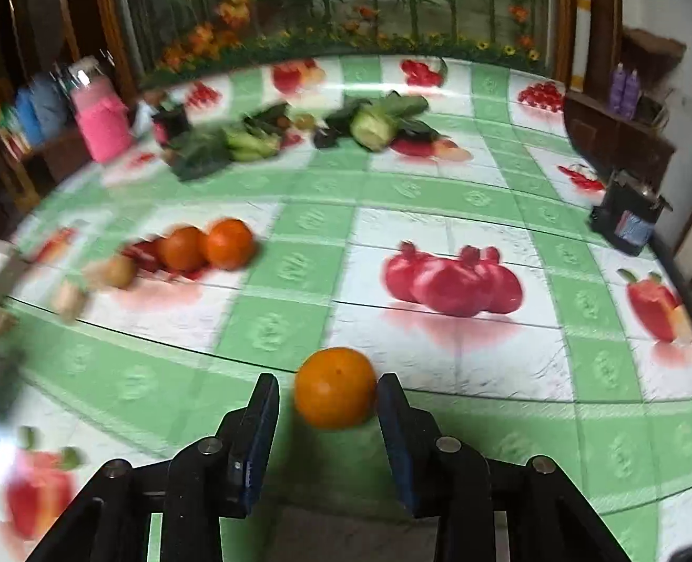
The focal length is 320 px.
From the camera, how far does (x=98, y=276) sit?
0.187 m

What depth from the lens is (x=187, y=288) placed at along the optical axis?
19.3cm

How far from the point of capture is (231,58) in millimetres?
1013

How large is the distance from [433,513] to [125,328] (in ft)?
0.652

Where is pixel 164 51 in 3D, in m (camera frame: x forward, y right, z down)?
(0.984, -0.759, -1.029)

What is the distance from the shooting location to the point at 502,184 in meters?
0.275

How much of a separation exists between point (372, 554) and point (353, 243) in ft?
0.590

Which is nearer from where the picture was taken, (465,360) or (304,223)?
(465,360)

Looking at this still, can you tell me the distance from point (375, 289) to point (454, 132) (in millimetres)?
297

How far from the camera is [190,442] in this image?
124 mm

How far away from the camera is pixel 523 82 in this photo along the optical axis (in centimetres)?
37.2

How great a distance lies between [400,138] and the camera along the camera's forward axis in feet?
1.106

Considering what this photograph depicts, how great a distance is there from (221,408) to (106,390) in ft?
0.254

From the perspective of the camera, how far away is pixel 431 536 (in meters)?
0.093

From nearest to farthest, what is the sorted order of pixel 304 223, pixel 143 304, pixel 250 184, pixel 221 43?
pixel 143 304, pixel 304 223, pixel 250 184, pixel 221 43

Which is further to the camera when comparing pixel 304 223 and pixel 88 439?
pixel 304 223

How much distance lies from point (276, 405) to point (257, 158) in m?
0.276

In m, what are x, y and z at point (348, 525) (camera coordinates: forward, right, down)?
(0.099, 0.003, 0.094)

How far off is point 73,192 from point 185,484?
0.523 m

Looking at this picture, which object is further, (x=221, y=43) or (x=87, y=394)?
(x=221, y=43)

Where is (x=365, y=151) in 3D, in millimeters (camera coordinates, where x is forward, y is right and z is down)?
(324, 22, -137)

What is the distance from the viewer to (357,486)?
0.111 m

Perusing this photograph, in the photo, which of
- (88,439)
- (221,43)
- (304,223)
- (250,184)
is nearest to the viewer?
(88,439)
